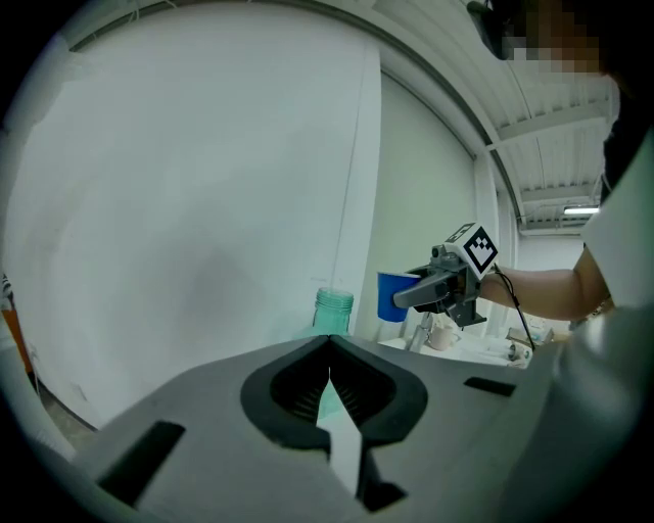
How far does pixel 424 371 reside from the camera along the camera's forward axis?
0.051 meters

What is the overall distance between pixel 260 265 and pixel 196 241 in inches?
5.86

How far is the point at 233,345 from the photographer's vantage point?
0.990ft

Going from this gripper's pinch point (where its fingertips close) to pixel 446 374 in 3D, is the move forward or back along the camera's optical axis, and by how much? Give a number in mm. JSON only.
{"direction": "back", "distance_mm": 66}

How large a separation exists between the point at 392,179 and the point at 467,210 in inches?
38.28

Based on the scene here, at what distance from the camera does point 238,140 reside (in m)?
0.283

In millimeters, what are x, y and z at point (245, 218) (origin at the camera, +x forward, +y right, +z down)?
(305, -178, -92)

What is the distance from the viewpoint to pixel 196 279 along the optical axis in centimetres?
27.1

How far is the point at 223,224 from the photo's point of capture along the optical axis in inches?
11.36

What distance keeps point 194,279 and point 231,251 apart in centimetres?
10.3

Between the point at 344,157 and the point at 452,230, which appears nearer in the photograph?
the point at 344,157

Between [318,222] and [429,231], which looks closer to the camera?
[318,222]

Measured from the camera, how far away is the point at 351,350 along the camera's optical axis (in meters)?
0.087

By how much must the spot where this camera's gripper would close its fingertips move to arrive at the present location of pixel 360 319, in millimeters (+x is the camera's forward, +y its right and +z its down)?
(472, 120, 181)

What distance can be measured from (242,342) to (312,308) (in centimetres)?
18.7

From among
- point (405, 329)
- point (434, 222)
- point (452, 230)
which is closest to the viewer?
point (405, 329)

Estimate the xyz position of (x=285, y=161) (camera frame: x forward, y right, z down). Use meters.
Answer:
(0.328, -0.102, -0.238)

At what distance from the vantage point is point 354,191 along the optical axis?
1.303 feet

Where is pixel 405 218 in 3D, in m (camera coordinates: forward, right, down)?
(0.672, 0.365, -0.200)

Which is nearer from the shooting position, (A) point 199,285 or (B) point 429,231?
(A) point 199,285

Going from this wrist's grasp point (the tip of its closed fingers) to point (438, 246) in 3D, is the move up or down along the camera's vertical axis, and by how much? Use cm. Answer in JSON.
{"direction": "up", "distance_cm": 7.7}

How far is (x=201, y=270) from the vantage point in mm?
275

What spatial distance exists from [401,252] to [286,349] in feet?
2.253

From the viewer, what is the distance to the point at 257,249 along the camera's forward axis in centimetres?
31.8

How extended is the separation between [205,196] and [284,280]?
0.258m

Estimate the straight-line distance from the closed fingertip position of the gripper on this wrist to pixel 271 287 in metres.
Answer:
0.260

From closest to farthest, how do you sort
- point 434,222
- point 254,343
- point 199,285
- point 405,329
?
point 199,285 → point 254,343 → point 405,329 → point 434,222
